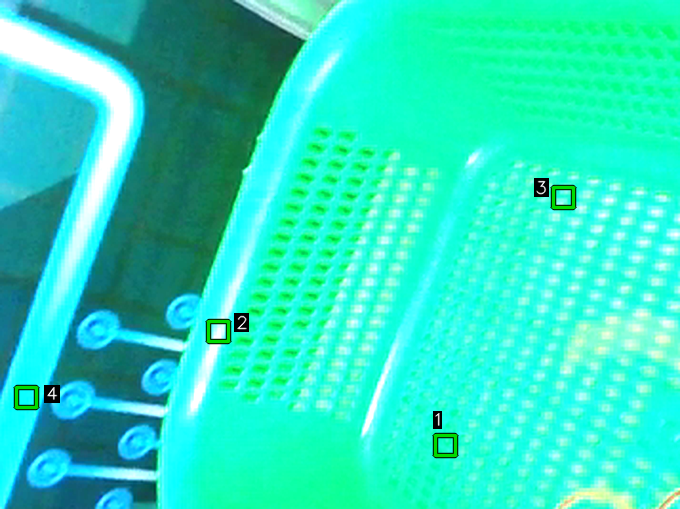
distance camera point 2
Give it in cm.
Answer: 34.4
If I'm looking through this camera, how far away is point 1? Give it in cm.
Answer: 34.0
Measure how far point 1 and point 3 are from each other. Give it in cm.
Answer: 12.5
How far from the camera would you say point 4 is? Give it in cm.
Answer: 36.0
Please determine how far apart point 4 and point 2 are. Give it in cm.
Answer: 9.8
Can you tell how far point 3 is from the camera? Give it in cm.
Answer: 32.4
